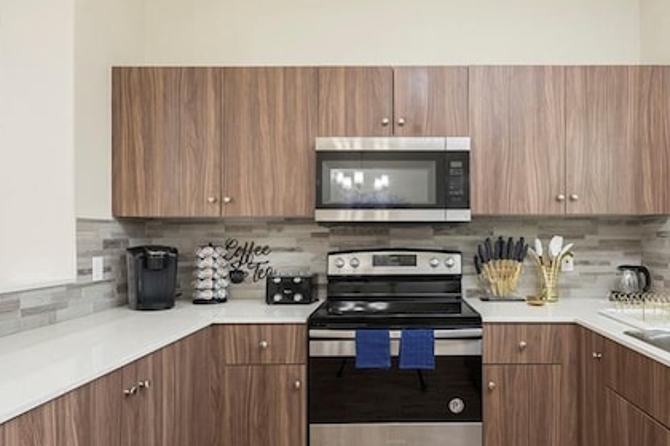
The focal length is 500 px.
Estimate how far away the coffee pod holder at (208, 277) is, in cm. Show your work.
Edges: (213, 244), (210, 303)
Real size ~ 30.6 cm
Size in the image = sqrt((213 - 210)**2 + (303 - 244)**2) = 59 px
Distance from the camera = focal length * real size / size in the image = 500 * 30.6 / 59 = 259.3 cm
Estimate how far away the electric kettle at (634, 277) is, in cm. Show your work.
Edges: (617, 279), (651, 279)
Real size ~ 17.9 cm
Size in the image = 651 - 617 = 34 px
Distance from the camera = focal length * real size / size in the image = 500 * 17.9 / 34 = 263.2 cm
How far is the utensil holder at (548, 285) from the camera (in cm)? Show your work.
Edges: (547, 264), (552, 302)
Real size ~ 20.9 cm
Size in the image = sqrt((552 - 547)**2 + (302 - 264)**2) = 38 px
Distance from the camera = focal length * real size / size in the image = 500 * 20.9 / 38 = 275.0 cm
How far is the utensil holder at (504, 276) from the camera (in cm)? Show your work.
Edges: (480, 273), (521, 273)
Real size ~ 22.4 cm
Size in the image = 521 - 480 = 41 px
Distance from the camera = focal length * real size / size in the image = 500 * 22.4 / 41 = 273.2 cm
